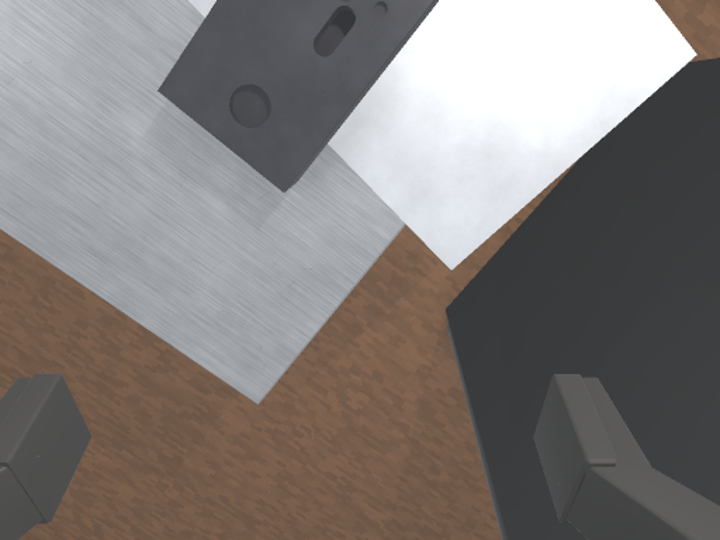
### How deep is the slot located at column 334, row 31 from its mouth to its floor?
0.019 m.

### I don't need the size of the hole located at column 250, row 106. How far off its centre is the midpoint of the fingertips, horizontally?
0.101 m.

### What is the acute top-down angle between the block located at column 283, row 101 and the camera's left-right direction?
51 degrees.

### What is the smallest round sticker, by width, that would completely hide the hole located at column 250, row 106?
0.030 m.

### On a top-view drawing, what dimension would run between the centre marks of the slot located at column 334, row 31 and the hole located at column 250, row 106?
0.078 m.

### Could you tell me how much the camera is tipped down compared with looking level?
73 degrees.

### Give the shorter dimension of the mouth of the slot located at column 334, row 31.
0.016 m.

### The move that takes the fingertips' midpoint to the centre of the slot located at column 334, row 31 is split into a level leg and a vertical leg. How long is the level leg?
0.107 m.

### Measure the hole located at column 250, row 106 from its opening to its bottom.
0.008 m.

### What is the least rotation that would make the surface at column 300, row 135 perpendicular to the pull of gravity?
0 degrees.

